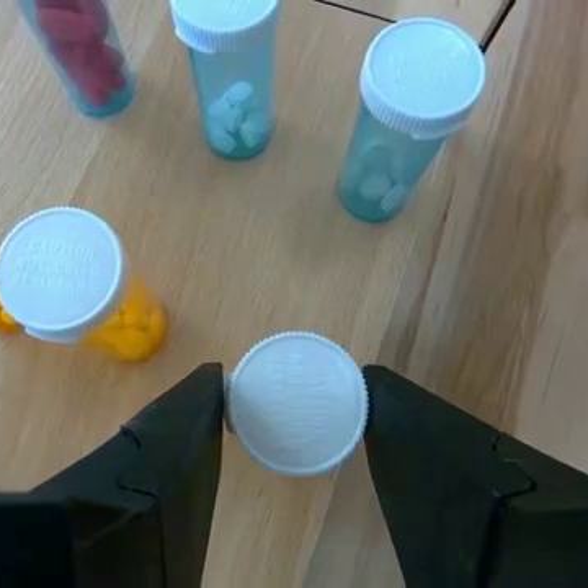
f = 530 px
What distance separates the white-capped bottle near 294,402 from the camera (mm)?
approx. 94 mm
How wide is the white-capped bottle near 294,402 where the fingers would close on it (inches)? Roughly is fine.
approx. 1 in
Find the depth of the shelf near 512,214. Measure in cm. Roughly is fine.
approx. 21 cm
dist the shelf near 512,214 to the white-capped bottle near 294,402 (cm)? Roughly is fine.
approx. 16 cm
